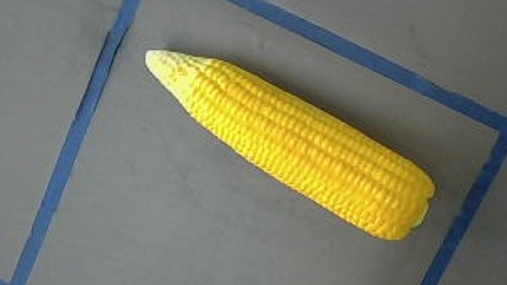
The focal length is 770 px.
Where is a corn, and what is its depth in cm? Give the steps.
Position in the image: (312, 151)
Edge pixels: (146, 54), (421, 216)
Apparent span = √((421 - 146)² + (216 - 54)²) = 319 px
Actual span ≈ 18.4 cm
Depth = focal length × actual span / apparent span = 770 × 18.4 / 319 = 44.4 cm
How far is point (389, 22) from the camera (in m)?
0.461
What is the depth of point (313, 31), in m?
0.465
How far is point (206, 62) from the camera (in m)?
0.444
